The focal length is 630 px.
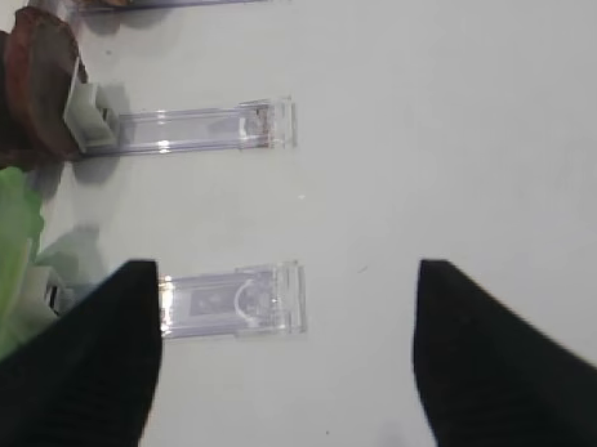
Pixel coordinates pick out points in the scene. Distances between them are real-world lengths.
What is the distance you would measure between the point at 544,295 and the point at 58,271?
270mm

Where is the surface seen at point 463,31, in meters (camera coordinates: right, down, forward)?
(0.120, -0.140, 0.453)

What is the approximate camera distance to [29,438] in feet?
0.21

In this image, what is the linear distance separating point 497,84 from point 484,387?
37.2 centimetres

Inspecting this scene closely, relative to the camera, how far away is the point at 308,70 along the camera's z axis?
44.1 centimetres

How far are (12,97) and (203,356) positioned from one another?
0.17 m

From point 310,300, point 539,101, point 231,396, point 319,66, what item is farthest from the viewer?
point 319,66

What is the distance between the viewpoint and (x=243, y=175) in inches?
15.52

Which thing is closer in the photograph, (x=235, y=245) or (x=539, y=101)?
(x=235, y=245)

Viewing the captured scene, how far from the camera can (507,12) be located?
461 millimetres

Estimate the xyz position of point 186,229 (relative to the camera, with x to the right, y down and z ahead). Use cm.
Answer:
(-6.7, 0.4, 37.5)

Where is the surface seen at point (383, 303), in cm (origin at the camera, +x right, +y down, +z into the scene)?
(4.6, 4.3, 34.3)

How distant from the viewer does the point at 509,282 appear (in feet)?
1.14

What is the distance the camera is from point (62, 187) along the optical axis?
0.40 metres

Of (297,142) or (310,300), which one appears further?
(297,142)

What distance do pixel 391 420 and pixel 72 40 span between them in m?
0.29

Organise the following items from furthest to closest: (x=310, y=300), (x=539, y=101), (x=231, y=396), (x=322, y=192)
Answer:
(x=539, y=101), (x=322, y=192), (x=310, y=300), (x=231, y=396)

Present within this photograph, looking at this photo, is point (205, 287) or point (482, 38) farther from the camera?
point (482, 38)

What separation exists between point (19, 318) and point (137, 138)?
5.84 inches

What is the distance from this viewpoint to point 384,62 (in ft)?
1.45

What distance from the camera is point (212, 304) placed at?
0.35 meters

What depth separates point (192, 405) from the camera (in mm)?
320
